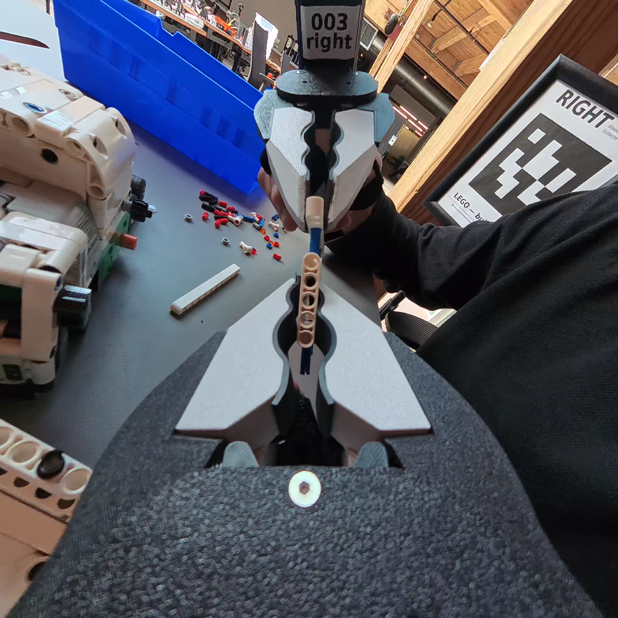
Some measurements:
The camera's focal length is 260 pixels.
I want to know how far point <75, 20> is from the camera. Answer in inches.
11.6
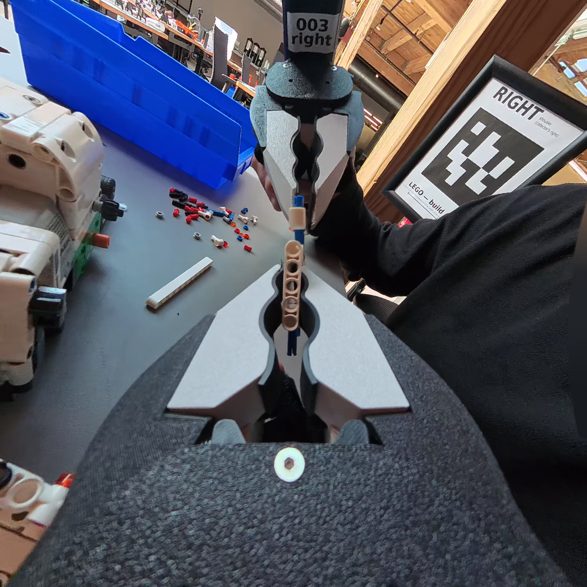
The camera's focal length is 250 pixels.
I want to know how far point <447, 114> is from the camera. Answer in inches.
21.3
